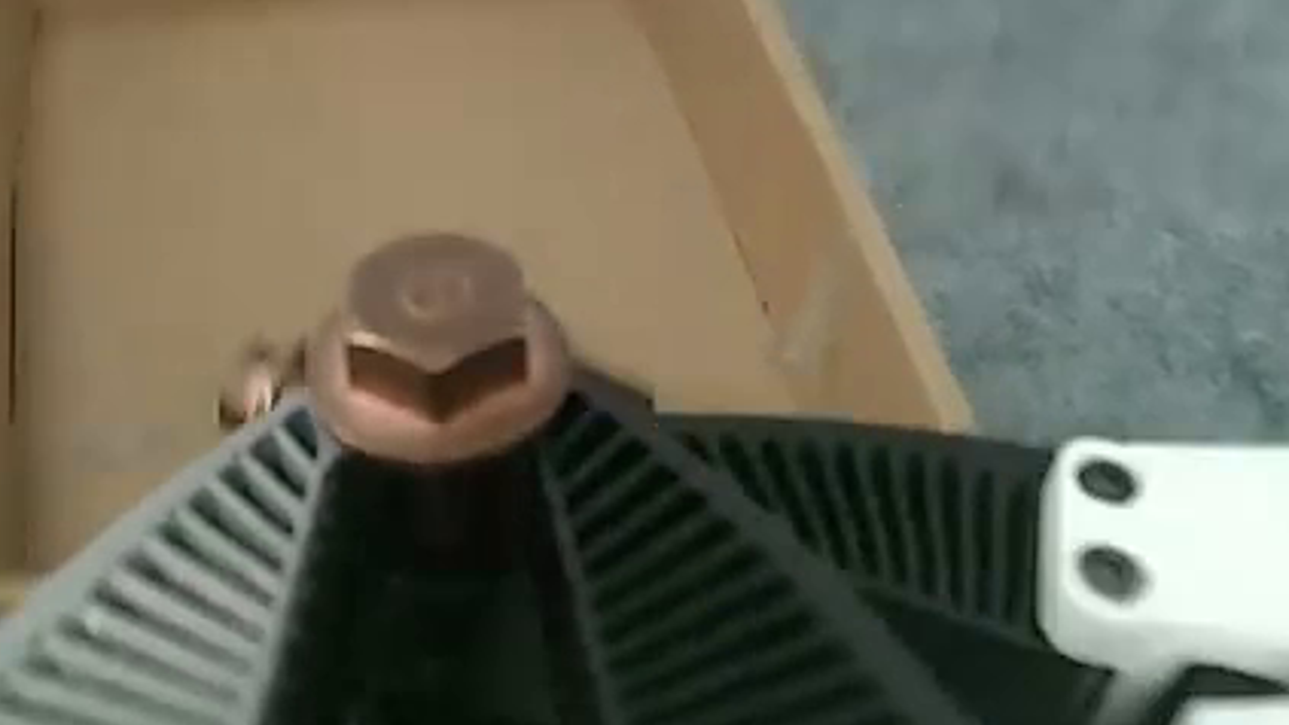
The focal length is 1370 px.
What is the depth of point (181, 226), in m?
0.27
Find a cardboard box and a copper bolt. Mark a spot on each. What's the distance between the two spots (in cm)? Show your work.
Cardboard box: pixel (211, 74), depth ≈ 29.5 cm
Copper bolt: pixel (443, 364), depth ≈ 11.3 cm
Difference across the image ≈ 7.6 cm
Depth difference = 29.5 - 11.3 = 18.2 cm
Straight-line distance = √(difference across the image² + depth difference²) = √(7.6² + 18.2²) = 19.7 cm
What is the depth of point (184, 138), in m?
0.28
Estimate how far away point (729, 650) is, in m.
0.09
